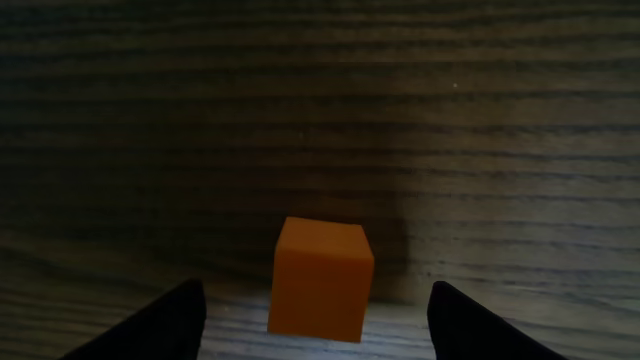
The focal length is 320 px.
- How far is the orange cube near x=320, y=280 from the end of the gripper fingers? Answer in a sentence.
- The distance separating the orange cube near x=320, y=280 from the fingertips is 0.6 in.
